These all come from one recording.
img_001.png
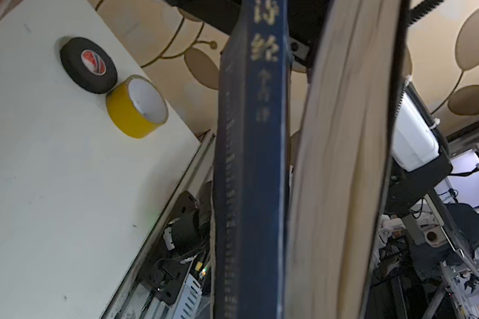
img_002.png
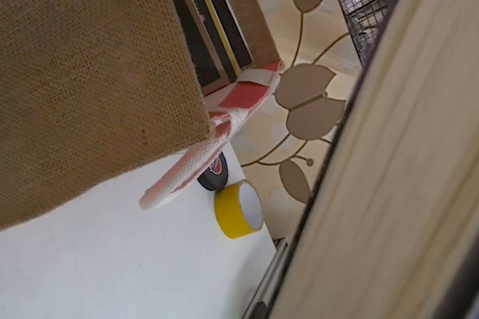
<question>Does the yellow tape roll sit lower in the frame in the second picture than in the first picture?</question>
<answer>Yes.</answer>
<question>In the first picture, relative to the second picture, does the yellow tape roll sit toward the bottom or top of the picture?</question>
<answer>Top.</answer>
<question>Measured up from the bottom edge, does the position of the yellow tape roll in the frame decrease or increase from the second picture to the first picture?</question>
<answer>Increase.</answer>
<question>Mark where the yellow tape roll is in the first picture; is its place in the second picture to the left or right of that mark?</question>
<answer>Right.</answer>
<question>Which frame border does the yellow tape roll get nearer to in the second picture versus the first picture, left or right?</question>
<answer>Right.</answer>
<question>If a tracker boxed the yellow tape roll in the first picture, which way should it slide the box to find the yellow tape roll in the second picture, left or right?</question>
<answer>Right.</answer>
